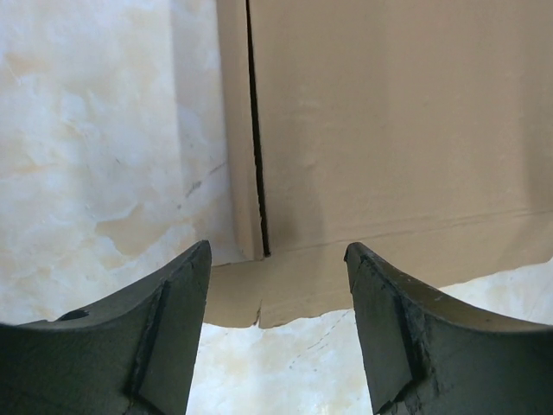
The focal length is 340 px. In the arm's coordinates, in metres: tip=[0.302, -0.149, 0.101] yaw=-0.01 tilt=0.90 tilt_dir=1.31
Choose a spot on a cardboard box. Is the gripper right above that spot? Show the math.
Cardboard box: at (406, 111)
Spot straight below the gripper: (248, 235)
Error right in the picture ≈ 0.083 m
Error up in the picture ≈ 0.074 m
Picture right, in the arm's axes = (cos(yaw), sin(yaw)) = (cos(-0.01), sin(-0.01)) = (1.000, -0.010)
Picture up, in the arm's axes = (-sin(yaw), cos(yaw)) = (0.010, 1.000)
Move = error right × picture right + error up × picture up = 0.083 × (1.000, -0.010) + 0.074 × (0.010, 1.000) = (0.084, 0.073) m
New position = tip + move = (0.302, -0.149) + (0.084, 0.073) = (0.386, -0.076) m
Distance to move = √(0.084² + 0.073²) = 0.111 m
Lined up (within 0.02 m)? 0.111 ≥ 0.02, so no
